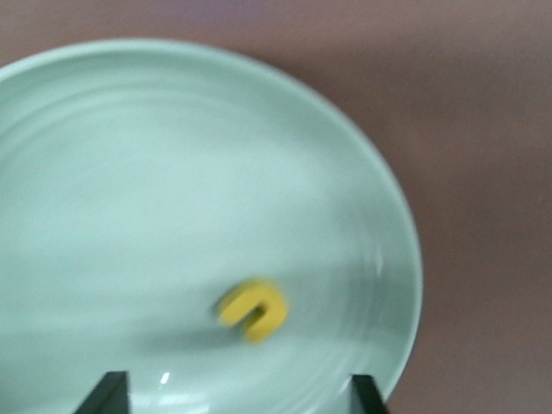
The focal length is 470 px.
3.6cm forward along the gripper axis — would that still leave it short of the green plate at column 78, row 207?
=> no
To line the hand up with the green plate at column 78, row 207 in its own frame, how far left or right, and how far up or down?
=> It's 0.062m to the left and 0.063m up in the gripper's frame.
